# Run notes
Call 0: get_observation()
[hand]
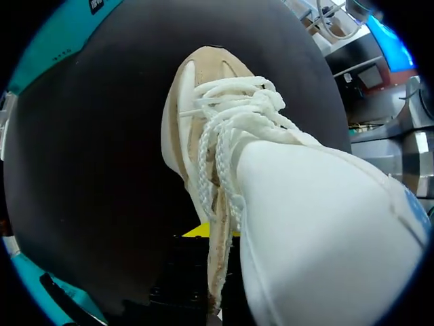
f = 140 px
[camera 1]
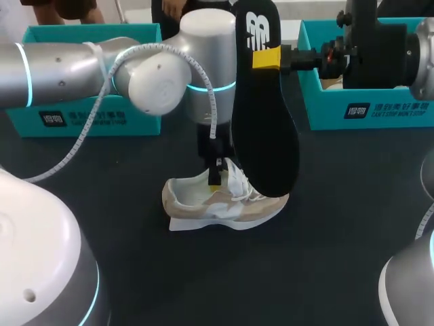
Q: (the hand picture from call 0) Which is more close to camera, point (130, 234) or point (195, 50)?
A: point (130, 234)
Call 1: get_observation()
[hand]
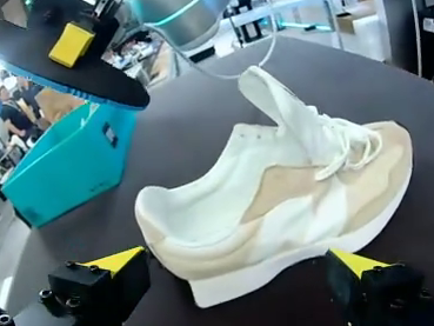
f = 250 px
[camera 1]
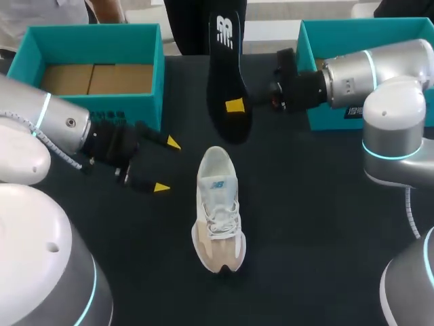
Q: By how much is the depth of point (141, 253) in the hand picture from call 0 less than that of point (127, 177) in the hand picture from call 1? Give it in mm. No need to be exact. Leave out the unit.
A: 361
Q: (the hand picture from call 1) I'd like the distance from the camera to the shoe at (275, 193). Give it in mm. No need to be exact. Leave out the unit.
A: 167
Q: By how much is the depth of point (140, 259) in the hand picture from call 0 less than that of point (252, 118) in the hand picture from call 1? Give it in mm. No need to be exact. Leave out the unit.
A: 345
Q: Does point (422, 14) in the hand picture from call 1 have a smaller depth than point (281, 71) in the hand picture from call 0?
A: nope
